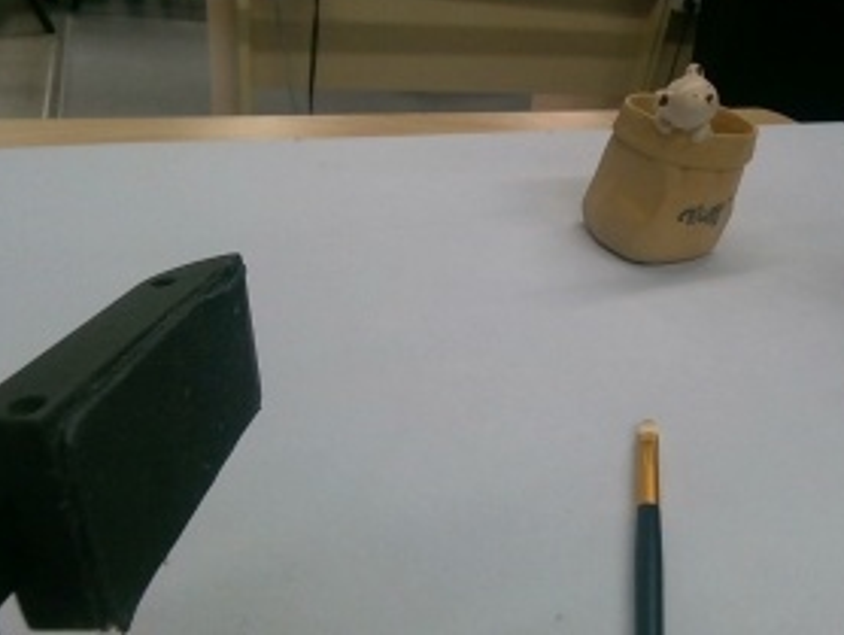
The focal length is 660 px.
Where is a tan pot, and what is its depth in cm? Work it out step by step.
Position in the image: (666, 177)
Endpoints: (602, 157), (734, 204)
Apparent size = sqrt((734 - 602)**2 + (204 - 157)**2) = 140 px
Real size ~ 7.7 cm
Depth = focal length * real size / apparent size = 660 * 7.7 / 140 = 36.3 cm
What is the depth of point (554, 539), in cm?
20.3
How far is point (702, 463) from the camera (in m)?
0.243
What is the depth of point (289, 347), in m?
0.259
